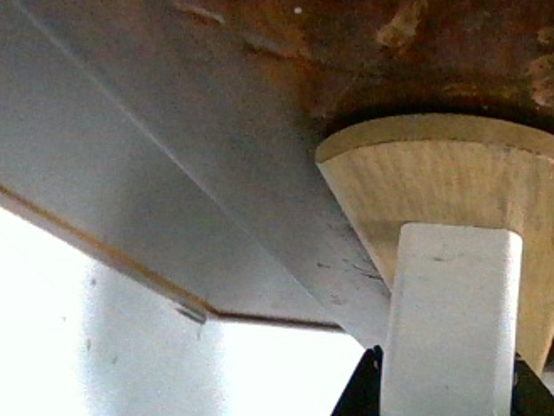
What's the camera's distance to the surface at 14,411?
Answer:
238 millimetres
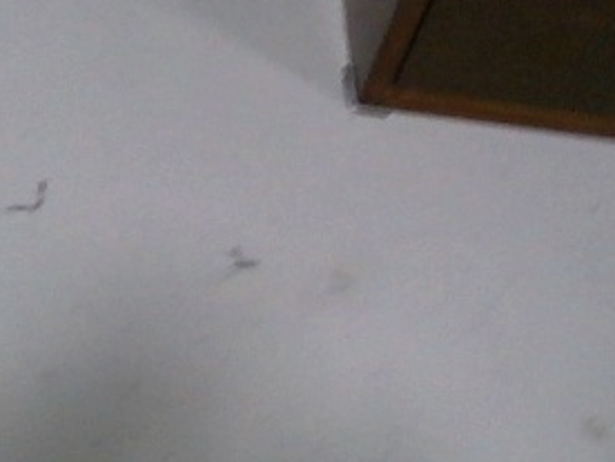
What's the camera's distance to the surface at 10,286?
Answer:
315 millimetres
